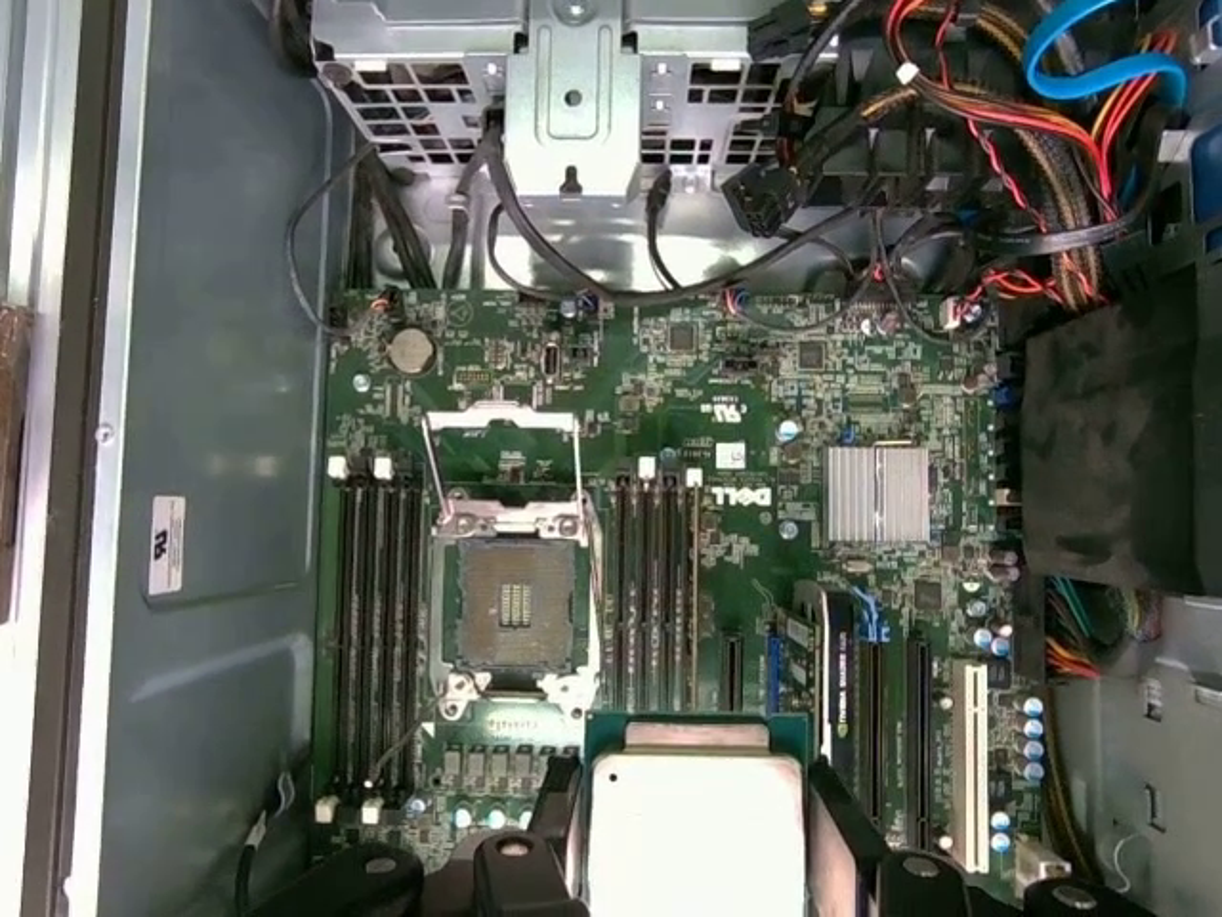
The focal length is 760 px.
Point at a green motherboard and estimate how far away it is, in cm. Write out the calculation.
Pixel: (745, 524)
Endpoints: (321, 575), (1010, 596)
Span in pixels = √((1010 - 321)² + (596 - 575)²) = 689 px
Real span ≈ 30.8 cm
Distance = focal length · real span / span in pixels = 760 · 30.8 / 689 = 34.0 cm
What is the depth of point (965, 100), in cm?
23.5
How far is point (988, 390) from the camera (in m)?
0.34
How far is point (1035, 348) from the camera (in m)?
0.31
